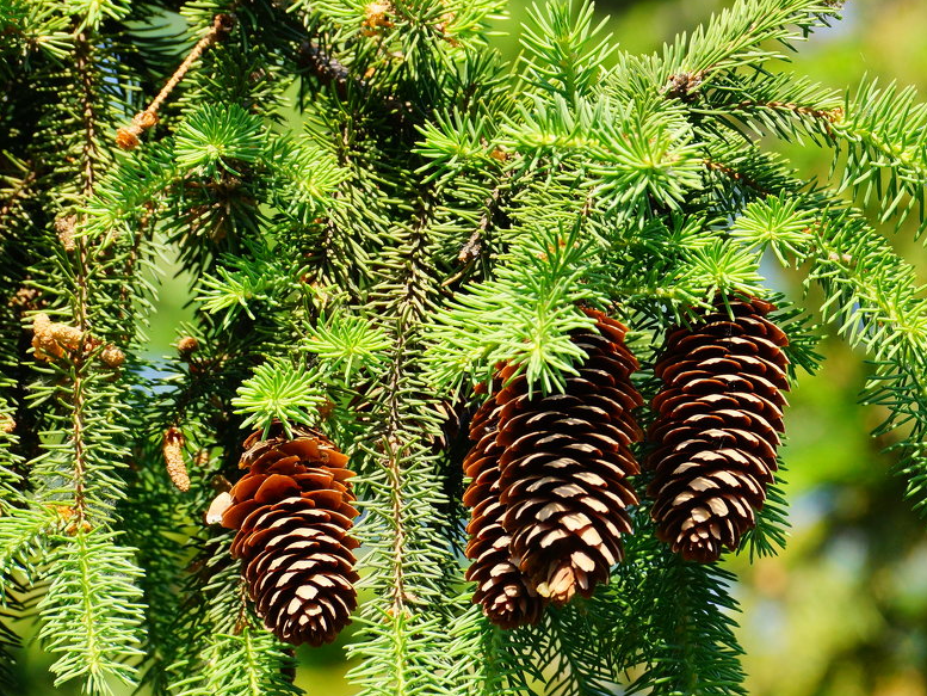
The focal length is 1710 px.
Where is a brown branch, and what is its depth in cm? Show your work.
Pixel: (168, 86)
Edges: (119, 148), (228, 14)
Size in the image = √((228 - 119)² + (148 - 14)²) = 173 px
True size ≈ 5.4 cm
Depth = focal length × true size / size in the image = 1710 × 5.4 / 173 = 53.4 cm
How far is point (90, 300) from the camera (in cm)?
52.6
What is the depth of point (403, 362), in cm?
50.7
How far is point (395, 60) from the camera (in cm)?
54.3
